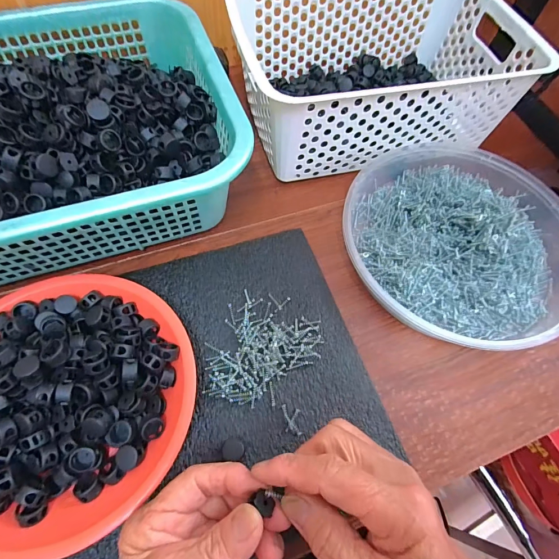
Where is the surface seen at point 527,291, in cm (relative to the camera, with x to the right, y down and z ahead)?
(24.4, 1.2, 32.7)

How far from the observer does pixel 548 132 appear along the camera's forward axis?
0.509 m

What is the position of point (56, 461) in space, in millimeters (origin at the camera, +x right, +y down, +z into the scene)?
(-154, 126, 222)

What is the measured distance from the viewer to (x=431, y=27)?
45.4 cm

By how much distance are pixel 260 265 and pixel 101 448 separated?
0.199m

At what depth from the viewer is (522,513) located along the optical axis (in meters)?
0.425

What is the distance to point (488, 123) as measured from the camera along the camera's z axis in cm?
38.4

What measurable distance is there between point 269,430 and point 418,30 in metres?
0.532

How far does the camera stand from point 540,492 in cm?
37.2

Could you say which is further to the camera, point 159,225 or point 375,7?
point 375,7

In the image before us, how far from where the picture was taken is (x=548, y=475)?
35.8 centimetres

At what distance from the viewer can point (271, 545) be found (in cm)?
17.9

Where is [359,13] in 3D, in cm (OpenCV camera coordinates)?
(9.9, -33.0, 42.5)

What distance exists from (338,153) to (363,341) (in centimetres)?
20.2

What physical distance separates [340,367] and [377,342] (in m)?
0.049

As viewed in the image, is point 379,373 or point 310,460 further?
point 379,373

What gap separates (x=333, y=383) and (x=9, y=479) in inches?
9.25

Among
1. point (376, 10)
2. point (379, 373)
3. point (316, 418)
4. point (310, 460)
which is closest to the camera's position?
point (310, 460)

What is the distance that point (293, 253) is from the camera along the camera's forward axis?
0.337 metres

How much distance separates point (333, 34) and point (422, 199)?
0.851 ft

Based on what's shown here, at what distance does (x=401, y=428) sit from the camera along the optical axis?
27.6 centimetres

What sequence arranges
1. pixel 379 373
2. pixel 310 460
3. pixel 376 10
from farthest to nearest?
pixel 376 10 → pixel 379 373 → pixel 310 460
